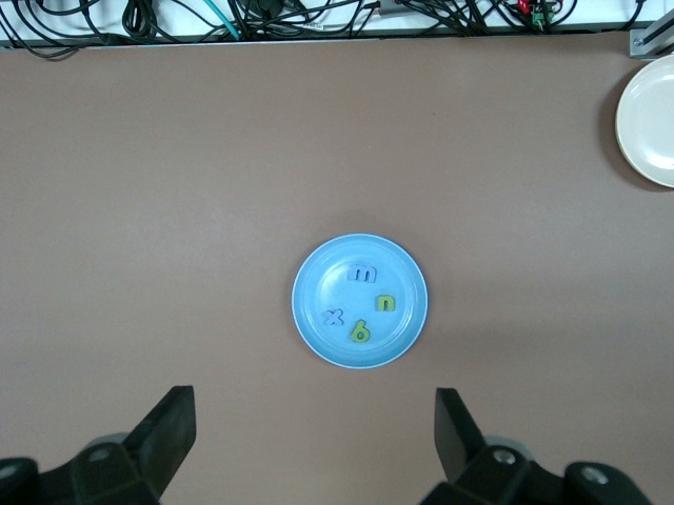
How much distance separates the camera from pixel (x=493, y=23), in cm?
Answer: 61.8 centimetres
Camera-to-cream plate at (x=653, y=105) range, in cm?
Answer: 61.3 centimetres
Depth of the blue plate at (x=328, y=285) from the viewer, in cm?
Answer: 62.2 centimetres
